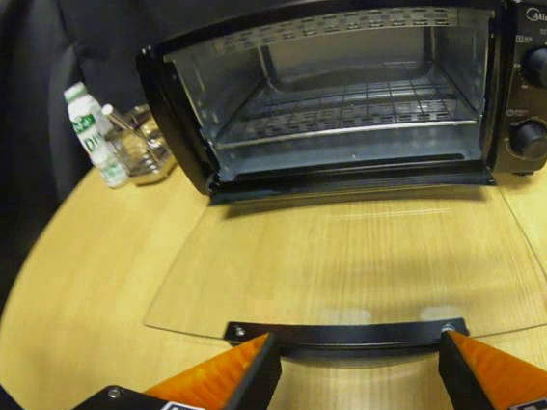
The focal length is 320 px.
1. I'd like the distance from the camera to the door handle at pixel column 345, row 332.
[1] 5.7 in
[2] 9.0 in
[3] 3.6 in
1
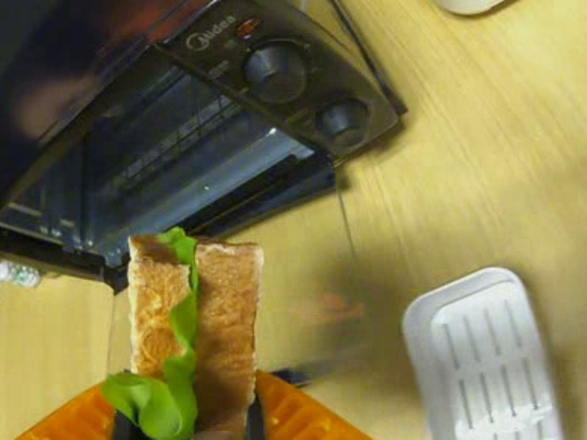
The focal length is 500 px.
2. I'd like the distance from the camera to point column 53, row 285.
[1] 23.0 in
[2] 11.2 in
1
